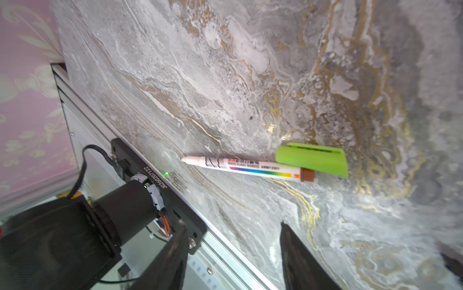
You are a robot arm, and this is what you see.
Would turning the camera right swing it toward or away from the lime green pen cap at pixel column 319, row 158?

toward

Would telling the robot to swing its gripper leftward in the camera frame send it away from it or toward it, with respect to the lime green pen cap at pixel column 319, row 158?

away from it

